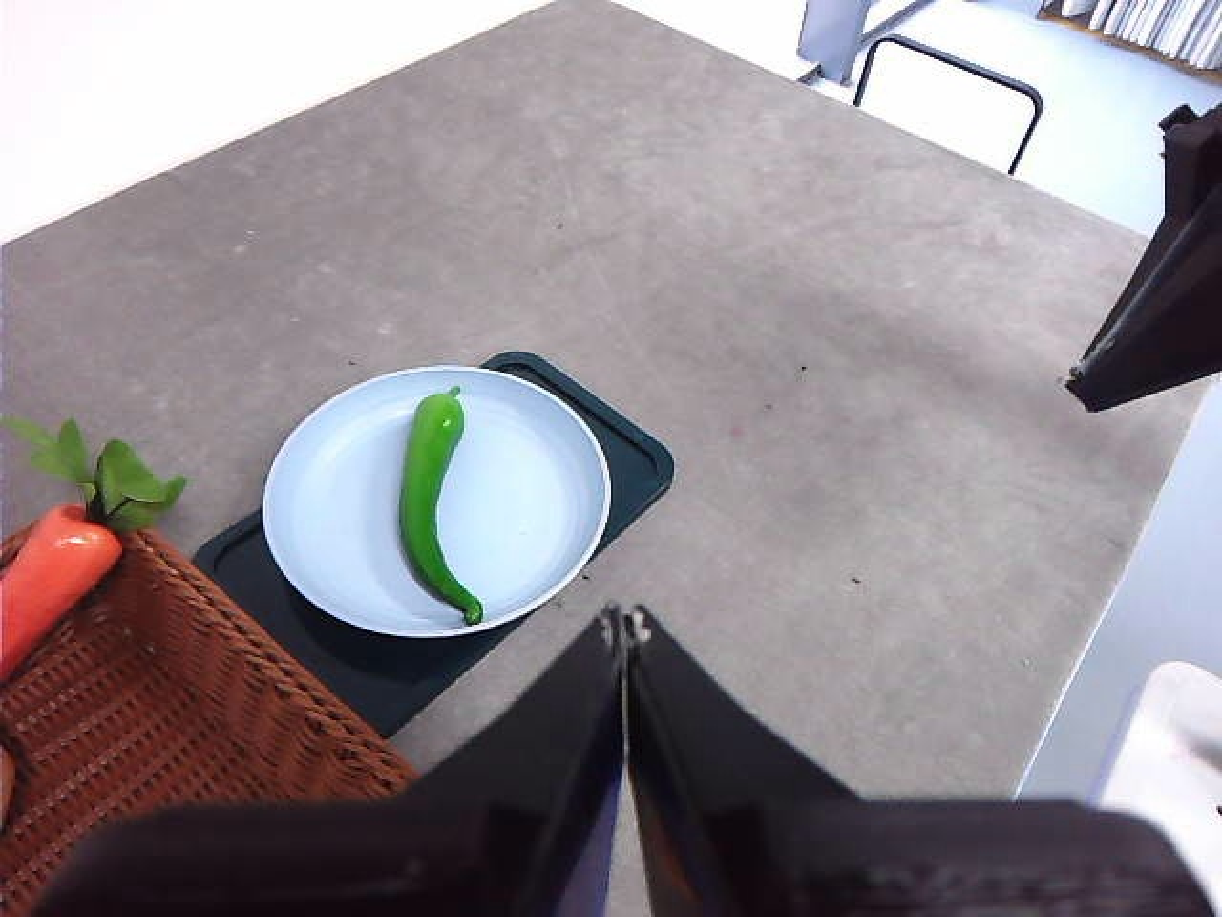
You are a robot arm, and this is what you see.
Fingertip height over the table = 0.32 m
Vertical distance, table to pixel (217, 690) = 0.03 m
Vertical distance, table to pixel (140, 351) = 0.00 m
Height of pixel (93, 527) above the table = 0.08 m
